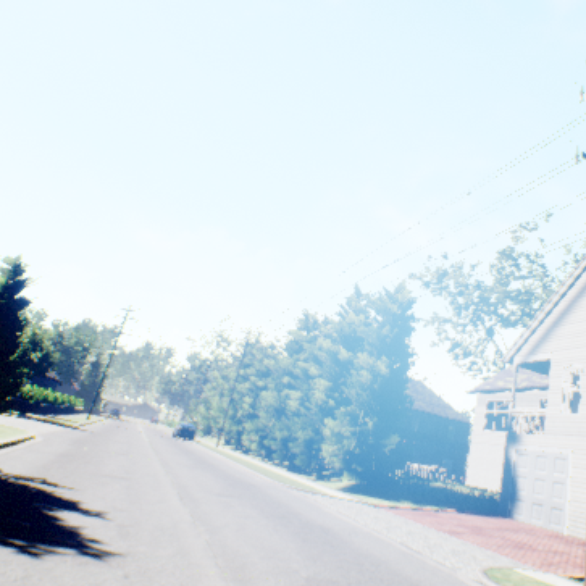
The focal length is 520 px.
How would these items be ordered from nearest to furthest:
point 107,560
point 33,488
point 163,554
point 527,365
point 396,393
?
point 107,560, point 163,554, point 33,488, point 527,365, point 396,393

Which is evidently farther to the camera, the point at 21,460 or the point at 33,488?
the point at 21,460

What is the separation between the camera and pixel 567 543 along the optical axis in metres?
15.7

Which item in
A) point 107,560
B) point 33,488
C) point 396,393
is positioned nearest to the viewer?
point 107,560

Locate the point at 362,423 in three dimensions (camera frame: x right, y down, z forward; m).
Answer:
(3.58, 6.39, 25.13)

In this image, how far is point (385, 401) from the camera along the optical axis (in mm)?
25634

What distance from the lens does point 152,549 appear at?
696 cm

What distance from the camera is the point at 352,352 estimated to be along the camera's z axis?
3163 centimetres

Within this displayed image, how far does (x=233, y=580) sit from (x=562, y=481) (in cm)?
1708

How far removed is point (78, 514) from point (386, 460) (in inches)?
739

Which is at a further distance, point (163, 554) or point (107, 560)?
point (163, 554)

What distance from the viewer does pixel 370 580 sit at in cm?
733

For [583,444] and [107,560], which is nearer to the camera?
[107,560]

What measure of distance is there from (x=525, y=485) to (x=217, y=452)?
2286 cm

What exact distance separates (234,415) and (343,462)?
32.5 m

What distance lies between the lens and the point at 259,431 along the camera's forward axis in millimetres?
40475

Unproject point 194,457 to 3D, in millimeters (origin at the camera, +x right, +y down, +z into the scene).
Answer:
(-4803, 8608, 28496)

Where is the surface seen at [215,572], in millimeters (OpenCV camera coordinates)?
(-828, 3261, 6367)

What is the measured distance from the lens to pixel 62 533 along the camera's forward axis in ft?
23.0

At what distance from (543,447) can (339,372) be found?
14.0 metres

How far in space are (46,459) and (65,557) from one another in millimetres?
9759

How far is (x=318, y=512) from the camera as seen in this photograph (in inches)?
562

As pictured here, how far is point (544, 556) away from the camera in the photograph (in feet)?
43.1
